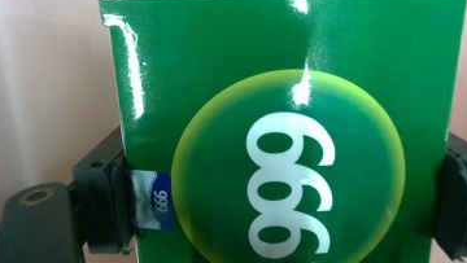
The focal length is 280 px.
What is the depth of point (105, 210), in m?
0.067
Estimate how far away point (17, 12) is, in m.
0.160
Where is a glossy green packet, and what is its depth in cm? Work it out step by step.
Position in the image: (286, 87)
Edges: (122, 125), (446, 125)
Span in the image = 446 − 122 = 324 px
Actual span ≈ 7.8 cm
Depth = focal length × actual span ÷ span in the image = 280 × 7.8 ÷ 324 = 6.7 cm
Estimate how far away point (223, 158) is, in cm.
6.9
